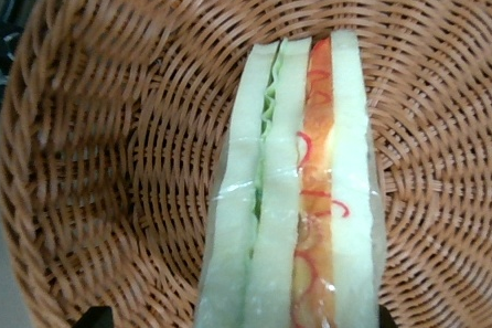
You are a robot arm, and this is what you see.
(1) Going by the photo, to move the basket seen at (117, 115) to where the sandwich seen at (288, 270) is, would you go right or left?
Solution: Right.
(2) If the robot picked up the basket seen at (117, 115), which way would it have to carry it in the image to reach the sandwich seen at (288, 270), down or up?
Solution: Down.
(3) Is the basket seen at (117, 115) farther from the camera or closer to it than the sandwich seen at (288, 270)?
Solution: Farther.
